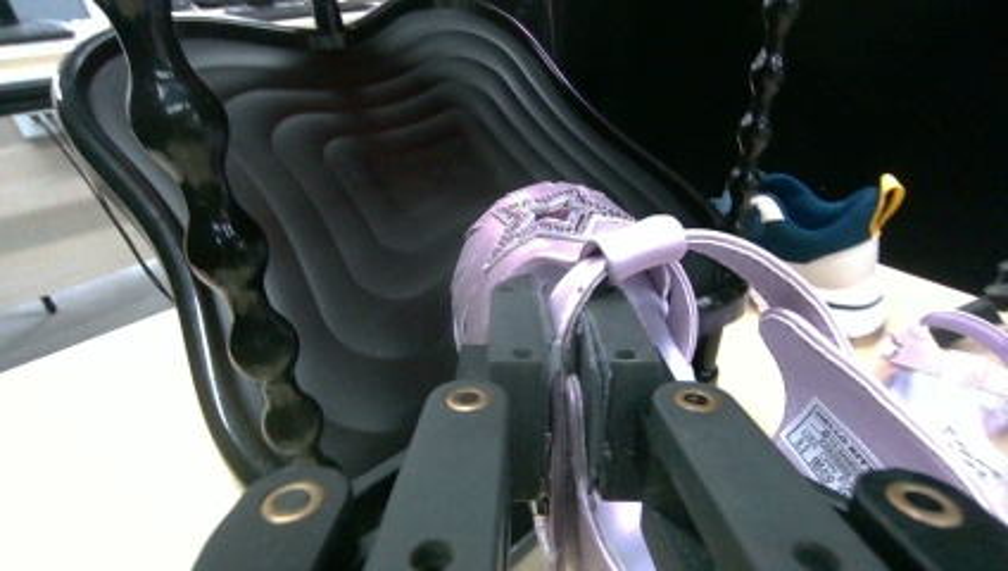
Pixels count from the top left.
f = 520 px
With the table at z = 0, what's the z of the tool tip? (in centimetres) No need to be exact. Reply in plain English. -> To bring its tips level with the table, the hand must descend 19 centimeters.
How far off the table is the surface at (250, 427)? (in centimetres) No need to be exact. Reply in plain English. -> Measured up from the table, the surface at (250, 427) is at 12 centimeters.
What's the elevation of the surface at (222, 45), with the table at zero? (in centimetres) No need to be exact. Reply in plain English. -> Measured up from the table, the surface at (222, 45) is at 21 centimeters.
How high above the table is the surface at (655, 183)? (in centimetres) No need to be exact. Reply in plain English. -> The surface at (655, 183) is 13 centimeters above the table.
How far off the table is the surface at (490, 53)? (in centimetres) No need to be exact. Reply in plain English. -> Measured up from the table, the surface at (490, 53) is at 19 centimeters.
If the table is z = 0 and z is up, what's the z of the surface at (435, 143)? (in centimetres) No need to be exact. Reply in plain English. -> Relative to the table, the height of the surface at (435, 143) is 16 centimeters.
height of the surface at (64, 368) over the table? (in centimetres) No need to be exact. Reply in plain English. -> Measured up from the table, the surface at (64, 368) is at 0 centimeters.
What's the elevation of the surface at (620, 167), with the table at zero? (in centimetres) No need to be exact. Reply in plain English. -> Relative to the table, the height of the surface at (620, 167) is 14 centimeters.
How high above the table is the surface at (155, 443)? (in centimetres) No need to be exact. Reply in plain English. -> The surface at (155, 443) is 0 centimeters above the table.
